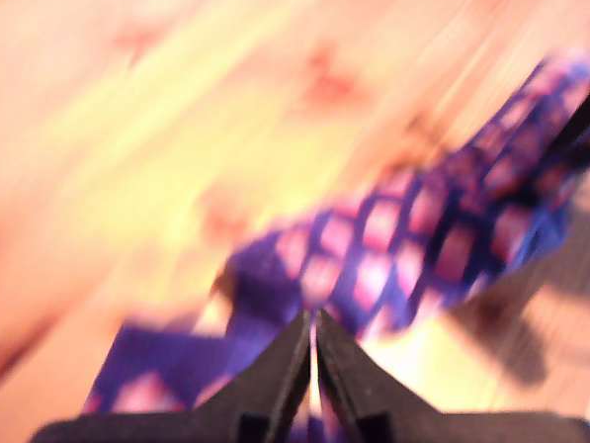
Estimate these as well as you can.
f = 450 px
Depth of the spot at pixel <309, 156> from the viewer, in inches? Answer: 10.8 inches
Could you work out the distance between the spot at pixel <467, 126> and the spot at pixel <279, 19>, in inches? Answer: 6.1 inches
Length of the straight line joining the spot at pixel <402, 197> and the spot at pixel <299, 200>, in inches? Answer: 2.3 inches
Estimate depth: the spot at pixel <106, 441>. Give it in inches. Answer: 2.1 inches
